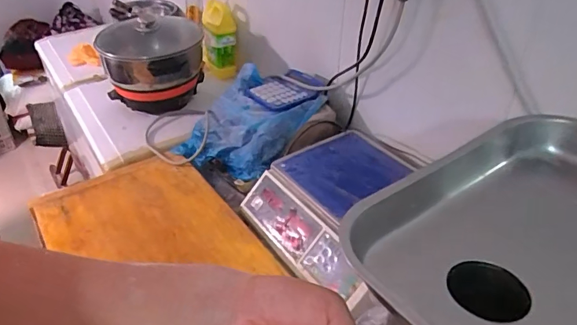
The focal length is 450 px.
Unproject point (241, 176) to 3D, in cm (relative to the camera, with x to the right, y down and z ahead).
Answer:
(-10.8, 3.3, 98.9)

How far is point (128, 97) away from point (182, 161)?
30.1 cm

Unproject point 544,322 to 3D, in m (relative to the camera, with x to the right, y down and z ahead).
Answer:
(0.180, 0.115, 0.340)

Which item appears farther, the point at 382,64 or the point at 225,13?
the point at 225,13

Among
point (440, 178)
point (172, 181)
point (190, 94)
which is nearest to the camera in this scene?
point (440, 178)

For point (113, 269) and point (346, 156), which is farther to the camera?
point (346, 156)

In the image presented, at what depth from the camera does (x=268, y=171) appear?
0.940m

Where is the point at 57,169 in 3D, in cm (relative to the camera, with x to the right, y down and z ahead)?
(-136.5, 4.2, 248.1)

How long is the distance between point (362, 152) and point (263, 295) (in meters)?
0.666

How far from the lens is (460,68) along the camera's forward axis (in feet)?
2.957

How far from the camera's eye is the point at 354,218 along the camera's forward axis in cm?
36.1

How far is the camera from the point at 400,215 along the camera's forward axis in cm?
39.6

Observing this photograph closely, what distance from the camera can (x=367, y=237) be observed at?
372 millimetres

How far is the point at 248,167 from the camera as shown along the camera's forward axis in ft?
3.177

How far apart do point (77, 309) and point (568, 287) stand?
37.4cm

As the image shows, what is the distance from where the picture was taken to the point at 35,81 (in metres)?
2.492

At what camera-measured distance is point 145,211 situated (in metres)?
0.903

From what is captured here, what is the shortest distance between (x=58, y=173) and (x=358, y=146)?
213.1cm

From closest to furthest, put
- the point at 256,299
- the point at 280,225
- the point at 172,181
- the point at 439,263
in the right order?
the point at 256,299
the point at 439,263
the point at 280,225
the point at 172,181

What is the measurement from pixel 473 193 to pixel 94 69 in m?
1.355

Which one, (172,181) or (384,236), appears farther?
(172,181)

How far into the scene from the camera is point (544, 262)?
1.272 ft

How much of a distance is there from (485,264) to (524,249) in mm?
41
